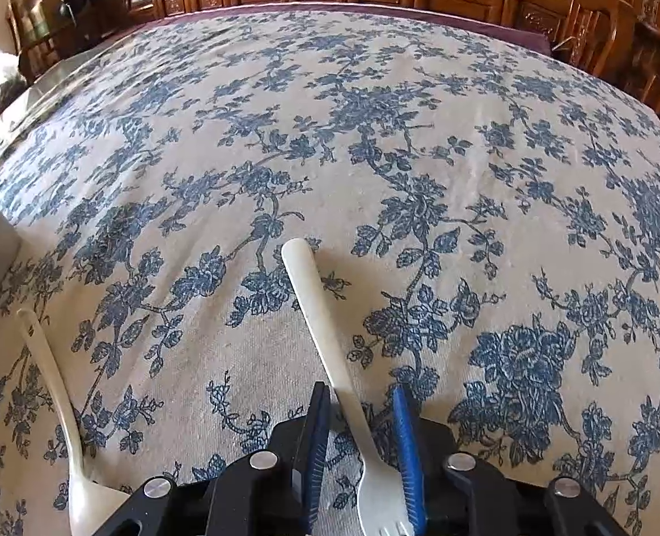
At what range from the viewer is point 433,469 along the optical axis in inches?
2.79

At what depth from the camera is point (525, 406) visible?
115 millimetres

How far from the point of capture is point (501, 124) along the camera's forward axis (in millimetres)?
227

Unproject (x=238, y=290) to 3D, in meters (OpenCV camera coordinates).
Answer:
(-0.042, 0.010, 0.156)

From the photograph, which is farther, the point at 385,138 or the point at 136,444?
the point at 385,138

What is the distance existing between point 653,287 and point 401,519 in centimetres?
19.1

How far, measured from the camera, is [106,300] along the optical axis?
0.523 ft

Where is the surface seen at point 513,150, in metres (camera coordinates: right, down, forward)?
(0.123, -0.084, 0.207)

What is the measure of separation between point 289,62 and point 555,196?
270 millimetres

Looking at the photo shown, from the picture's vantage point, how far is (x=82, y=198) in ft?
0.699

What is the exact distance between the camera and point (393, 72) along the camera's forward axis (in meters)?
0.278

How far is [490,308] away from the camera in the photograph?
0.142m

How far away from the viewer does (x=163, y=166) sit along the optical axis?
21.9cm

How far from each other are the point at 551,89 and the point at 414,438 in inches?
14.38

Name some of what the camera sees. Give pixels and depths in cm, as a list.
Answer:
- blue floral cloth [419, 153]: 20.5 cm
- white fork [339, 374]: 12.9 cm

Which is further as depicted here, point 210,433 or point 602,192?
point 602,192

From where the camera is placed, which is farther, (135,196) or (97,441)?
(135,196)

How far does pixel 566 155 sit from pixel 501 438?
0.211 meters
